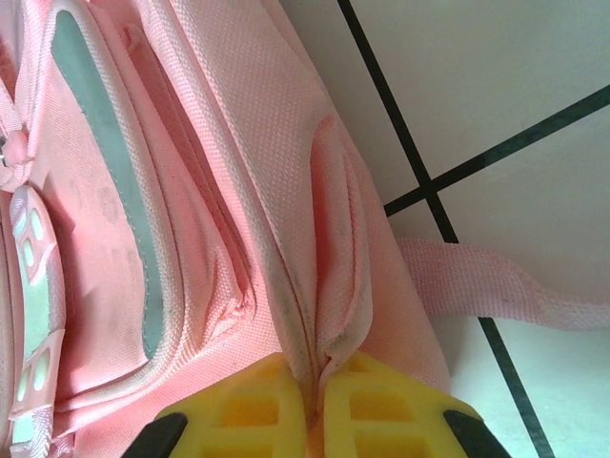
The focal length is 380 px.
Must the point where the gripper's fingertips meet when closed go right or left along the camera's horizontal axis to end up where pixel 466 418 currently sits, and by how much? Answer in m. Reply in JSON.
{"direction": "right", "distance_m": 0.024}

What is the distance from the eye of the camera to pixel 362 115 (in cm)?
12.3

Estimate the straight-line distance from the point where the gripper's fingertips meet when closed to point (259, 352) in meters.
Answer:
0.018

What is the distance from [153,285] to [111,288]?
0.045 meters

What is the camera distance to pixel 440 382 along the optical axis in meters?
0.100

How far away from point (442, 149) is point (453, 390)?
71mm

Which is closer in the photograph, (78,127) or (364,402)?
(364,402)

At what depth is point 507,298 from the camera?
0.099m

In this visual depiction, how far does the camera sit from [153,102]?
0.103 m

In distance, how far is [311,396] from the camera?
0.078m

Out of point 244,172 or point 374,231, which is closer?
point 244,172

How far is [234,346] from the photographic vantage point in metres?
0.108

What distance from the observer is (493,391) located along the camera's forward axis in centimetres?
10.4

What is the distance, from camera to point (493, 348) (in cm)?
10.3

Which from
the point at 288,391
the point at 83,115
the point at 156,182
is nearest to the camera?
the point at 288,391

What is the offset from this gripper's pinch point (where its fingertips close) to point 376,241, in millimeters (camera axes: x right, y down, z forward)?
(17, -32, 6)

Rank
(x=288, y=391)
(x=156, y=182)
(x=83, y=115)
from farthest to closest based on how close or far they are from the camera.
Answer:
1. (x=83, y=115)
2. (x=156, y=182)
3. (x=288, y=391)

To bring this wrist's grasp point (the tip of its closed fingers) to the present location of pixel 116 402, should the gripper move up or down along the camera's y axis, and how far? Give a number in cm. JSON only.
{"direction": "down", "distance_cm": 2.4}

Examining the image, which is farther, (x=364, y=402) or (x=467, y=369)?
(x=467, y=369)

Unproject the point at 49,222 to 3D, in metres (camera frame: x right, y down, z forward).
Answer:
(-0.106, -0.004, 0.155)

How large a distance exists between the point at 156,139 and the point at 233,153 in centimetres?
3.3

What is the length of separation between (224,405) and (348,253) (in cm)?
4.0

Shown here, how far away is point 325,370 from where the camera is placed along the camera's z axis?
0.254 feet

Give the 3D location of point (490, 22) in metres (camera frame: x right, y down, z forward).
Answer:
(0.048, -0.055, 0.097)

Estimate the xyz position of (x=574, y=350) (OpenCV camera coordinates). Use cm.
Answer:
(6.6, 2.9, 9.1)
